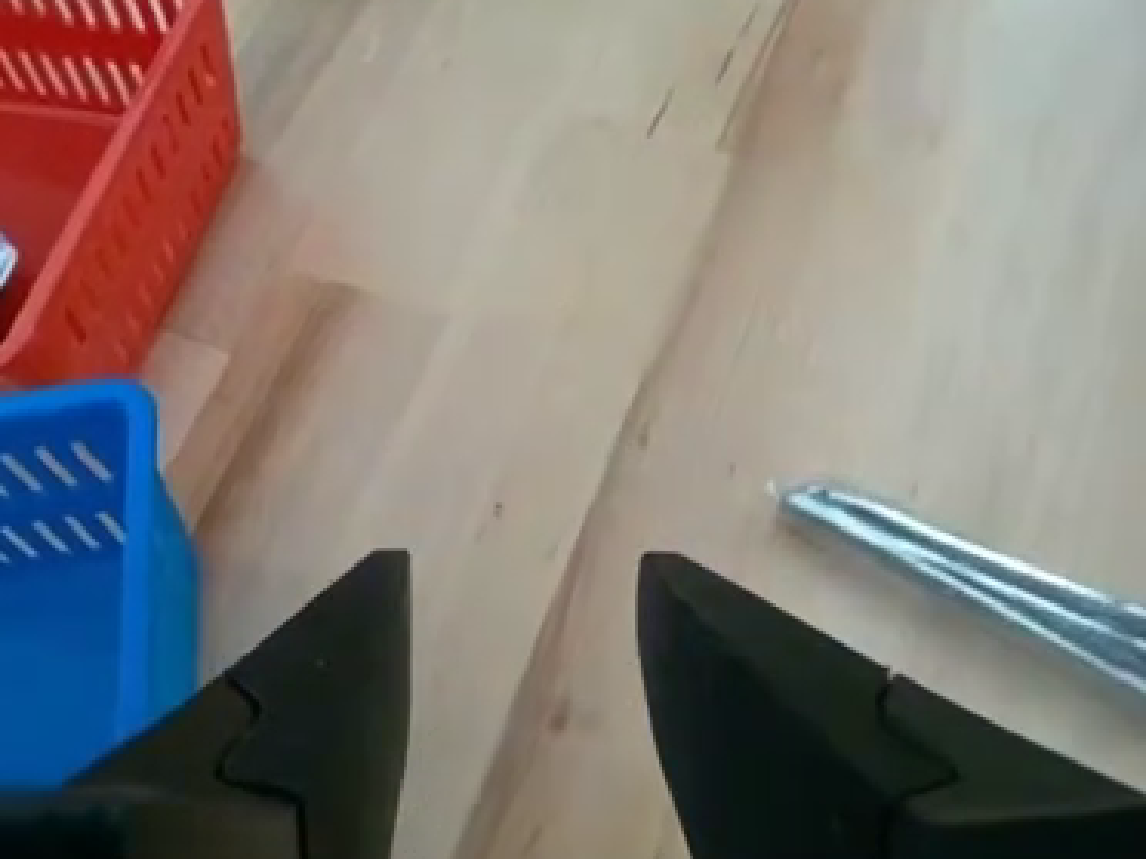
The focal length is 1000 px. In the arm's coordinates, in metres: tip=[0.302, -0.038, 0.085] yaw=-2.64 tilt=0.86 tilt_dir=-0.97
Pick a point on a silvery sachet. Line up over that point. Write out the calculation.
Silvery sachet: pixel (1015, 601)
Spot straight below the gripper: (549, 754)
Error right in the image ≈ 0.084 m
Error up in the image ≈ 0.022 m
Image right, in the arm's axes = (cos(yaw), sin(yaw)) = (cos(-2.64), sin(-2.64)) = (-0.877, -0.481)
Image up, in the arm's axes = (-sin(yaw), cos(yaw)) = (0.481, -0.877)
Move = error right · image right + error up · image up = 0.084 · (-0.877, -0.481) + 0.022 · (0.481, -0.877) = (-0.063, -0.060) m
Target = tip + move = (0.302, -0.038) + (-0.063, -0.060) = (0.239, -0.098) m
Length of the move = √((-0.063)² + (-0.060)²) = 0.087 m
Already lined up (within 0.02 m)? 0.087 ≥ 0.02, so no
